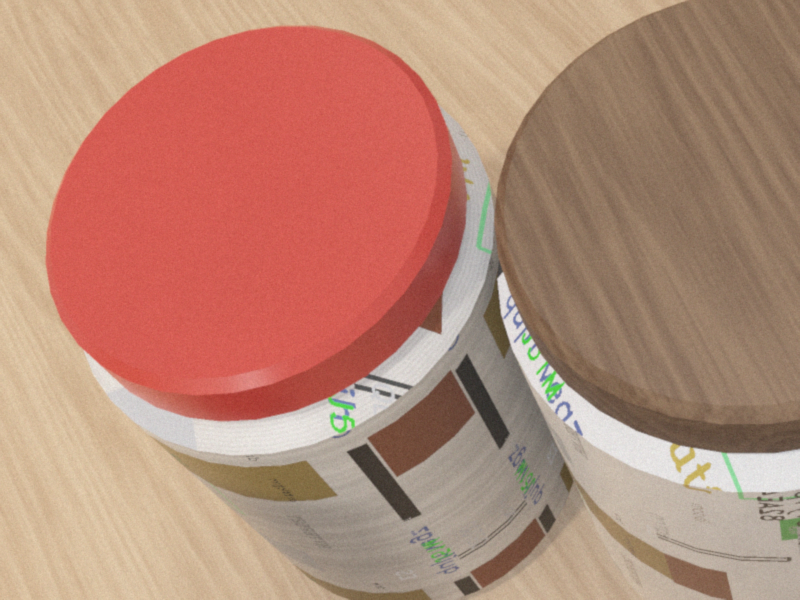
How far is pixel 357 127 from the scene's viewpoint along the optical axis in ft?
0.77

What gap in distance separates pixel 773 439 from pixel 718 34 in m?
0.07

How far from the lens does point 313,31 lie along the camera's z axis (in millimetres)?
249

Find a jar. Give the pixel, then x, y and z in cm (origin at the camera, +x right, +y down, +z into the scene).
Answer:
(311, 310), at (-1.4, 0.2, 22.0)

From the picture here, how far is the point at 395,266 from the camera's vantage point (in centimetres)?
22.0

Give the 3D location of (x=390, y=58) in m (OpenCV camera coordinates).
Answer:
(-0.002, -0.043, 0.241)

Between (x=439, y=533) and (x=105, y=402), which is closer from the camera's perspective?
(x=439, y=533)

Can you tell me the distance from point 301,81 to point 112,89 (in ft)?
0.66

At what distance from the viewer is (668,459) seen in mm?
207

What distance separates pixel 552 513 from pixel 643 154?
0.396 ft

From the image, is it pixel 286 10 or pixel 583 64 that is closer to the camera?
pixel 583 64

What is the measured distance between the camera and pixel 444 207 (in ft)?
0.74

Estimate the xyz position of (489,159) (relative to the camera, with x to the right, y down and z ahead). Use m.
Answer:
(0.025, -0.039, 0.375)

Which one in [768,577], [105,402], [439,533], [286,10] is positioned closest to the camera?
[768,577]

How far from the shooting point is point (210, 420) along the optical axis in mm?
234

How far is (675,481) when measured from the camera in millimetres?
207

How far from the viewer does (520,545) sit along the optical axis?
0.30m
